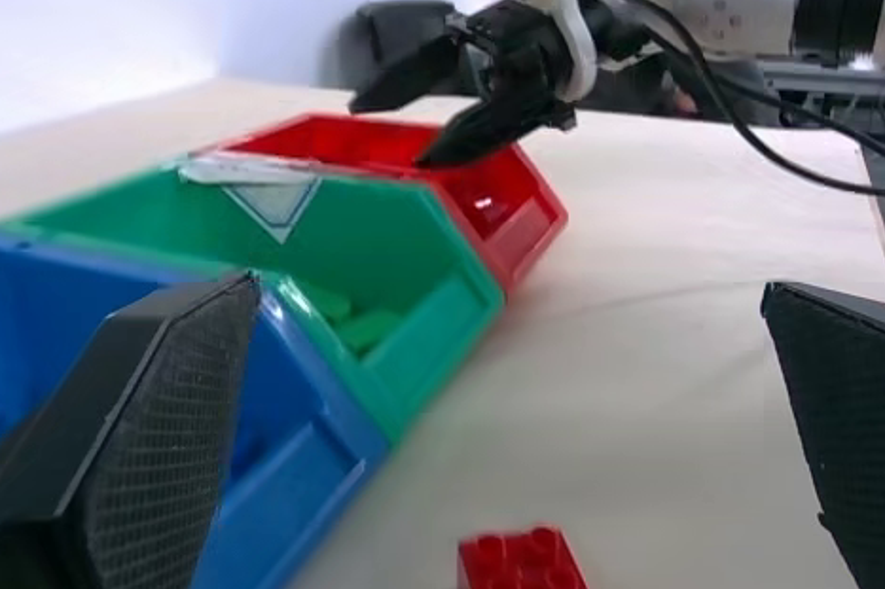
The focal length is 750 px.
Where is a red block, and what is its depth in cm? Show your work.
Position in the image: (501, 203)
Endpoints: (308, 116), (549, 239)
Apparent size = sqrt((549 - 308)**2 + (239 - 116)**2) = 271 px
Actual size ~ 16.1 cm
Distance from the camera = focal length * actual size / apparent size = 750 * 16.1 / 271 = 44.6 cm
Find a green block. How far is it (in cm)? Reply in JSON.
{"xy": [395, 298], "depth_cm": 36.2}
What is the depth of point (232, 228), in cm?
37.8
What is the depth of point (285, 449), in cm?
21.4
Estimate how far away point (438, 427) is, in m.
0.300
